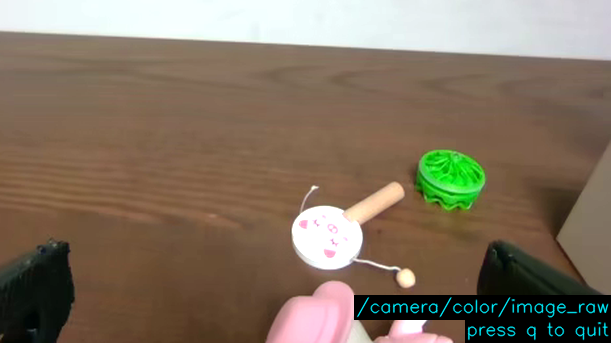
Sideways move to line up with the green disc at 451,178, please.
right 144 millimetres
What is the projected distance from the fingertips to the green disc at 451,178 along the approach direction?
approx. 213 millimetres
